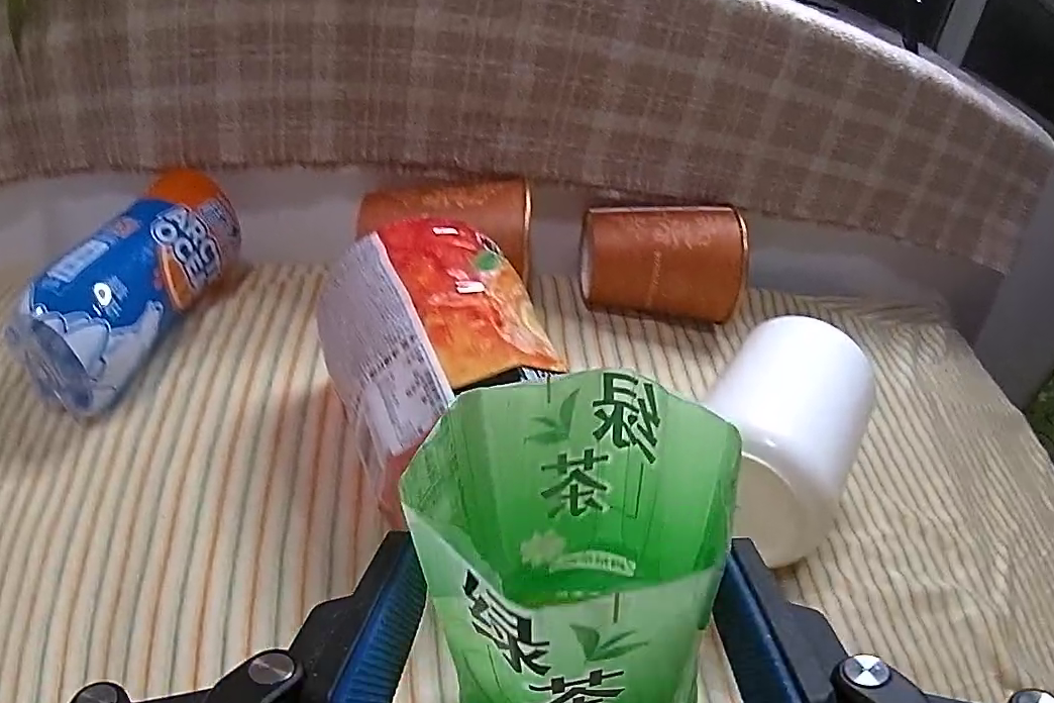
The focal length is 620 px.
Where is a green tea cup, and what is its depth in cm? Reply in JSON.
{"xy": [576, 621], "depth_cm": 8.6}
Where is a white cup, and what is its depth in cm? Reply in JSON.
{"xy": [794, 449], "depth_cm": 20.3}
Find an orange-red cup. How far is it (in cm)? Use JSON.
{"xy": [430, 328], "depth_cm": 19.1}
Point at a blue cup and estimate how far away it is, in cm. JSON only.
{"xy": [122, 293], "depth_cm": 20.9}
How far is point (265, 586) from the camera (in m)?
0.192
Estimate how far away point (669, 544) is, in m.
0.133
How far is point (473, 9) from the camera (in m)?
0.246
